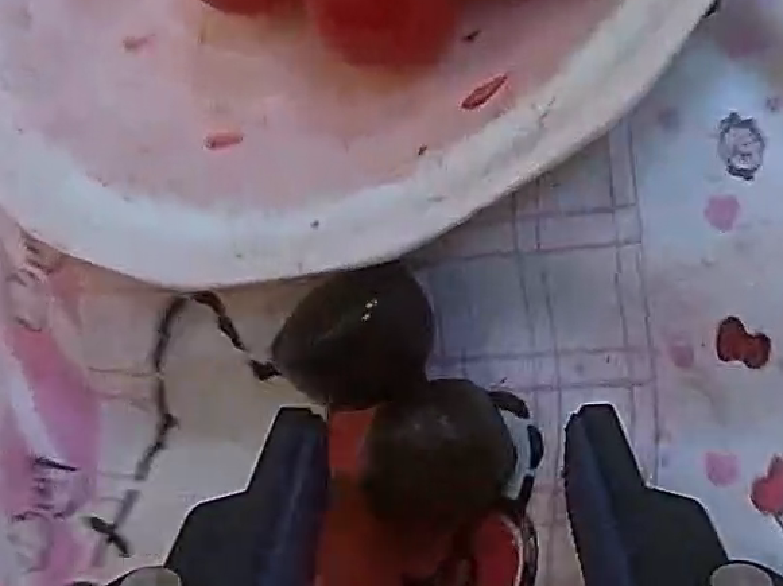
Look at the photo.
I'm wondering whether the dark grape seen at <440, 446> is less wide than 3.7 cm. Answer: Yes.
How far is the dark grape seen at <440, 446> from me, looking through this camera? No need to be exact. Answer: ~0.13 m.
